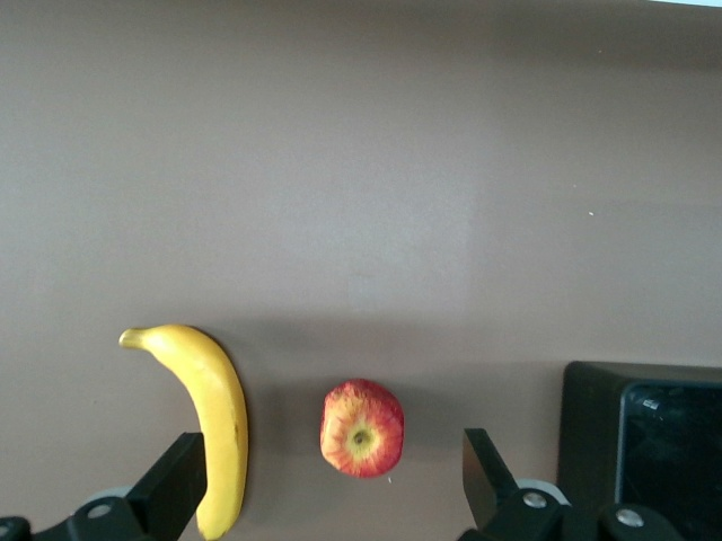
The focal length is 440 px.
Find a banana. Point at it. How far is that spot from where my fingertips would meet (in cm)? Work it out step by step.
Where the fingertips would meet: pixel (337, 440), depth ≈ 16.4 cm
Banana: pixel (182, 348), depth ≈ 35.3 cm
Ahead = object depth − fingertip depth = 35.3 − 16.4 = 18.9 cm
Right of the fingertips ≈ -13.7 cm
Down from the fingertips ≈ -0.3 cm
Total distance = √(ahead² + right² + down²) = √(18.9² + (-13.7)² + (-0.3)²) = 23.3 cm
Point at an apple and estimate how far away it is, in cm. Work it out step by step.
Pixel: (362, 422)
Edges: (320, 428), (403, 428)
Apparent size = 403 − 320 = 83 px
Physical size ≈ 6.3 cm
Distance = focal length × physical size / apparent size = 440 × 6.3 / 83 = 33.4 cm
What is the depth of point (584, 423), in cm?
34.4
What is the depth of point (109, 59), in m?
0.373
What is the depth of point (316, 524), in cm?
38.5
